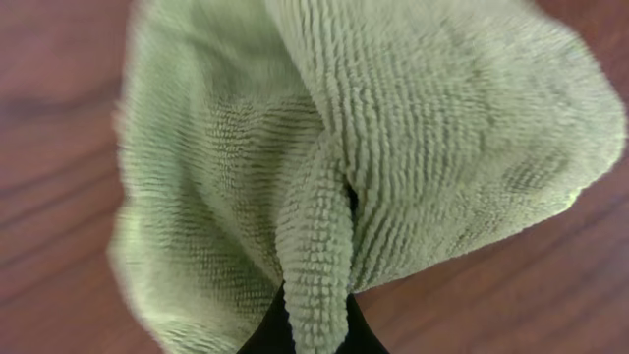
<question>Looking at this photo, is the point at (x=37, y=271) farther from the camera than the point at (x=627, y=109)? True or false?</question>
<answer>true</answer>
<question>State how much farther from the camera the point at (x=605, y=44) is than the point at (x=346, y=160). Report lengths in centimetres. A rough figure will do.</question>
<answer>4</answer>
<question>I want to know how far the point at (x=624, y=168) is from the camera. Report lengths in centimetres. A rough figure will do.</question>
<answer>13</answer>
<question>Judging from the image, how far is the point at (x=605, y=44) from the point at (x=214, y=32) in centimetres? A rough figure will do.</question>
<answer>17</answer>
<question>How far does the camera sit from the point at (x=214, y=32) in centimetres? A rough figure will do.</question>
<answer>15</answer>
